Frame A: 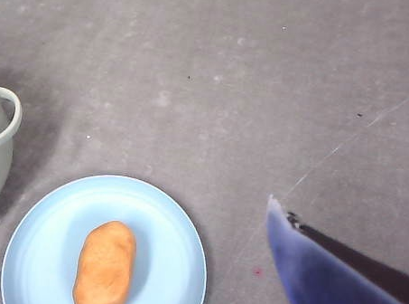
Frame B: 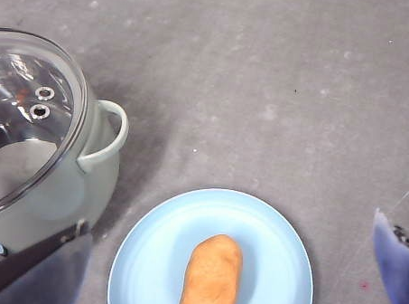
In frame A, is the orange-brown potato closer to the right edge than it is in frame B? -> No
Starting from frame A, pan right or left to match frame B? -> Left
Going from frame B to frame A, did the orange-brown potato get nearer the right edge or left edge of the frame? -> Left edge
